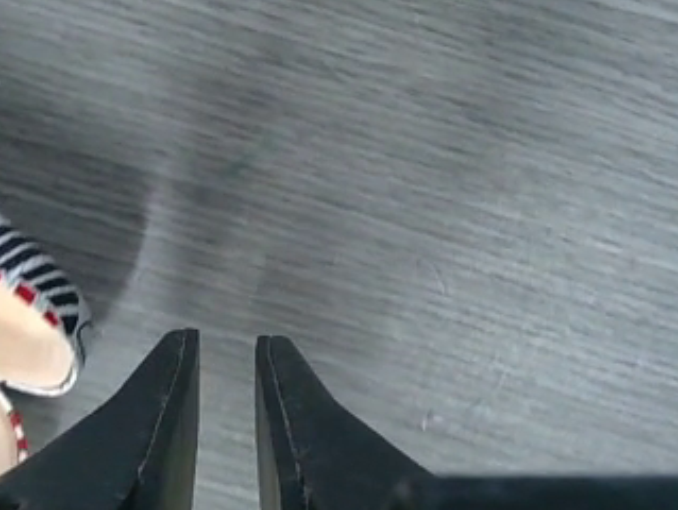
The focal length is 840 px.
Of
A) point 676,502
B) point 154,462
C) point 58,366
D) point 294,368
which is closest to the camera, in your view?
point 676,502

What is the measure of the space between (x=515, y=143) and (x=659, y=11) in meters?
0.034

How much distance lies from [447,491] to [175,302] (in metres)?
0.142

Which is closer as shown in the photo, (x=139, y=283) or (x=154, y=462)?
(x=154, y=462)

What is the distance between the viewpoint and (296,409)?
0.341ft

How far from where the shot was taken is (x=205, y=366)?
6.90 inches

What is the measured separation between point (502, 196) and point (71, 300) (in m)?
0.085

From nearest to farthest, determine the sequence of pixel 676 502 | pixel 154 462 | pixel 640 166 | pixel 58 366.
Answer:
pixel 676 502 < pixel 154 462 < pixel 58 366 < pixel 640 166

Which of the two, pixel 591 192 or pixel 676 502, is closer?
pixel 676 502

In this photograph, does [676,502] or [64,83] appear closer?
[676,502]

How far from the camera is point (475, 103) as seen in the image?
16.2cm

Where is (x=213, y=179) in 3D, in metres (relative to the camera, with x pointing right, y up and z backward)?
(-0.025, 0.015, -0.165)

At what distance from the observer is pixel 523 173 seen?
16.6cm

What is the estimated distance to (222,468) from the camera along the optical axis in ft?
0.596

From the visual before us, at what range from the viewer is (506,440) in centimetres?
18.1

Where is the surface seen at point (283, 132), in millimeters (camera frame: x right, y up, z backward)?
(-11, 24, -163)

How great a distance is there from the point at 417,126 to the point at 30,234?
81mm

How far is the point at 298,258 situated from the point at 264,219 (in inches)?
0.41

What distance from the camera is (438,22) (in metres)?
0.158

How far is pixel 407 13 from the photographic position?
0.158m

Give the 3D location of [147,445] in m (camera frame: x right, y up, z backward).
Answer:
(-0.021, -0.021, -0.091)

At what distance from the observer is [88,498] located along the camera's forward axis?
7.3 cm
